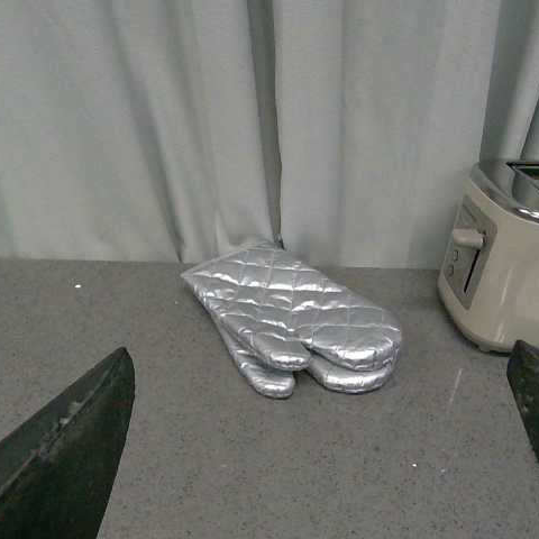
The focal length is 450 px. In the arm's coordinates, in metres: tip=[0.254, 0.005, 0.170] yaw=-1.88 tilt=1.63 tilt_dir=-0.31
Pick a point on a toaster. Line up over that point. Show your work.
Toaster: pixel (537, 272)
Spot straight below the gripper: below the image
Gap right in the image ≈ 0.258 m
Gap up in the image ≈ 0.316 m
Image right, in the arm's axes = (cos(yaw), sin(yaw)) = (cos(-1.88), sin(-1.88)) = (-0.304, -0.953)
Image up, in the arm's axes = (-sin(yaw), cos(yaw)) = (0.953, -0.304)
Move = gap right × image right + gap up × image up = 0.258 × (-0.304, -0.953) + 0.316 × (0.953, -0.304) = (0.223, -0.342) m
New position = tip + move = (0.254, 0.005) + (0.223, -0.342) = (0.477, -0.337) m
Distance to move = √(0.223² + (-0.342)²) = 0.408 m
Lined up already (within 0.02 m)? 0.408 ≥ 0.02, so no
